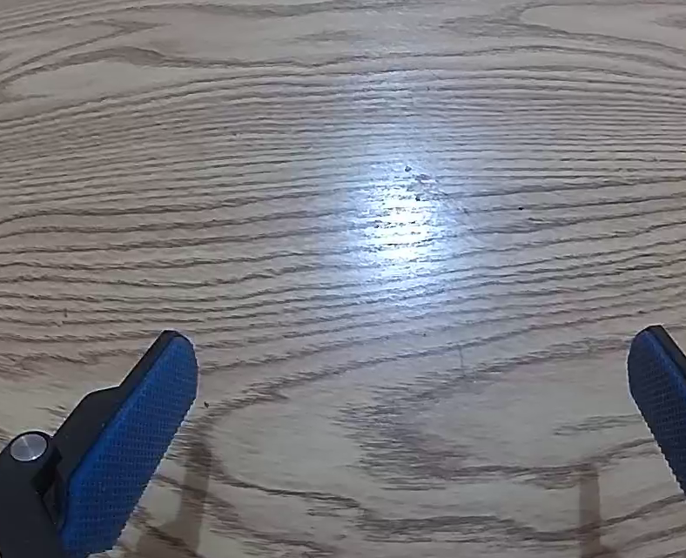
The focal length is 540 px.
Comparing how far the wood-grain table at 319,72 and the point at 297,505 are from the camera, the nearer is the point at 297,505.
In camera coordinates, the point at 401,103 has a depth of 20 cm.
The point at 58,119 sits 20 cm from the camera.
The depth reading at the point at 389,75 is 20 cm.
